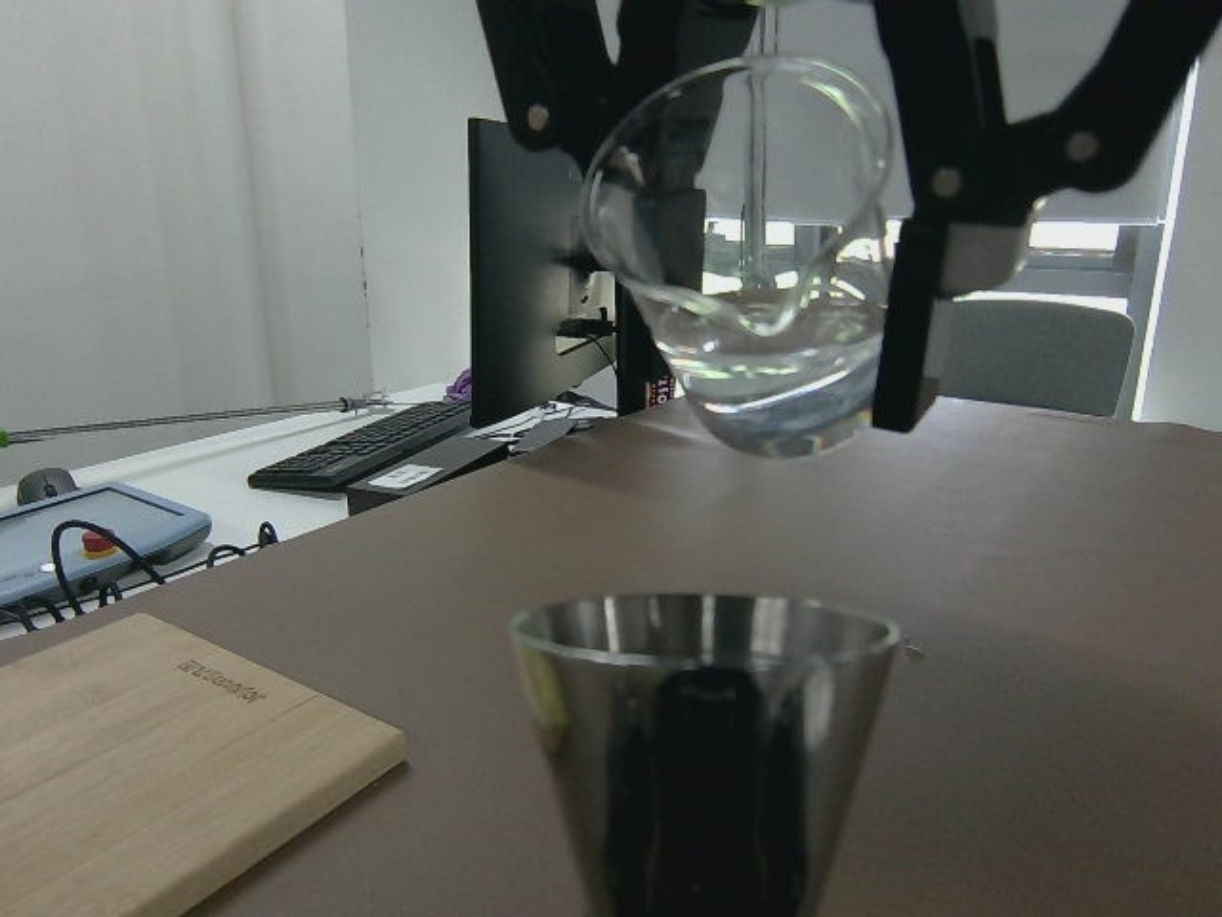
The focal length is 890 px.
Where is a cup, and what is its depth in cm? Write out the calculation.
Position in the image: (732, 195)
Edge pixels: (732, 443), (738, 59)
Size in the image = sqrt((738 - 732)**2 + (443 - 59)**2) = 384 px
Real size ~ 6.8 cm
Depth = focal length * real size / size in the image = 890 * 6.8 / 384 = 15.8 cm
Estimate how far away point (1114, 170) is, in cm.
13.1
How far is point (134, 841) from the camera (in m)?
0.371
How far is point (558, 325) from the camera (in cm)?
110.8
